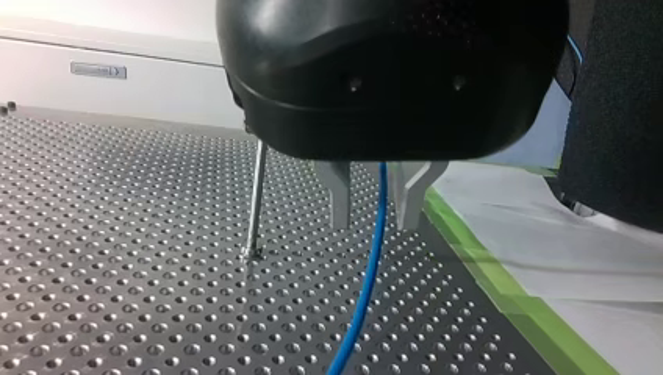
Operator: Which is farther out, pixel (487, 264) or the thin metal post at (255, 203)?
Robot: pixel (487, 264)
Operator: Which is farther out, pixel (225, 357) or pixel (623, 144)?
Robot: pixel (623, 144)
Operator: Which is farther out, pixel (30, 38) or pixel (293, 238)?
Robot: pixel (30, 38)
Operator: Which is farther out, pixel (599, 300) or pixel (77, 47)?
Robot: pixel (77, 47)
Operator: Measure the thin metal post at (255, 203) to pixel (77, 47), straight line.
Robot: around 92.1 cm
